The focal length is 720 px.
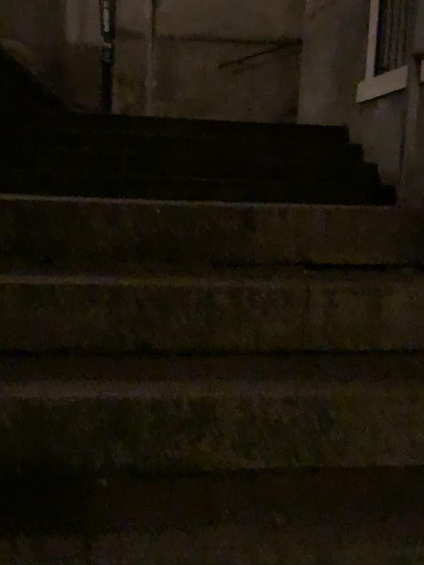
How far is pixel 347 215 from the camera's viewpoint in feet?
7.01

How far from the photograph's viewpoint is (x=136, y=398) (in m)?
1.37

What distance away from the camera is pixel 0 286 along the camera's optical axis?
1578 millimetres

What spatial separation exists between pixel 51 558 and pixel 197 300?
75cm

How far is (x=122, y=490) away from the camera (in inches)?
51.9

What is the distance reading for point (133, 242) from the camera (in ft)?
6.36

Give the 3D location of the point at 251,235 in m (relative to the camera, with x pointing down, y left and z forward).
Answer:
(-0.13, -0.11, 2.03)

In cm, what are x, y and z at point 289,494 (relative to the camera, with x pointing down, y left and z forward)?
(39, -14, 133)

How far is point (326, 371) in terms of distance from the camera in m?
1.58

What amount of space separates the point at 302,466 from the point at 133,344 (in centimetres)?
48

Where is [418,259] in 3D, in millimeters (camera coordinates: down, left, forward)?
(-65, -588, 2073)

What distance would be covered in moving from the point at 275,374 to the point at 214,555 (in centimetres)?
52

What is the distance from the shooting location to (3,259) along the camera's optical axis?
5.92 ft

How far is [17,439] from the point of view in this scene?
4.33ft

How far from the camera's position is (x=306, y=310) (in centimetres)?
172
